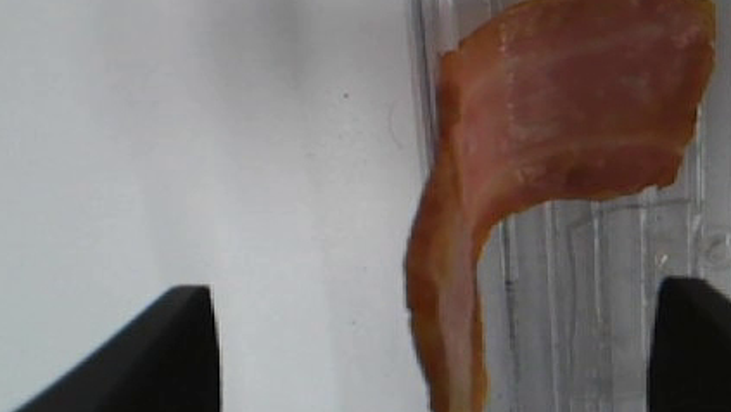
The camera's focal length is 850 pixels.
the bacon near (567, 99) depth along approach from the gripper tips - 7.5 centimeters
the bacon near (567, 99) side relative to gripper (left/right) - right
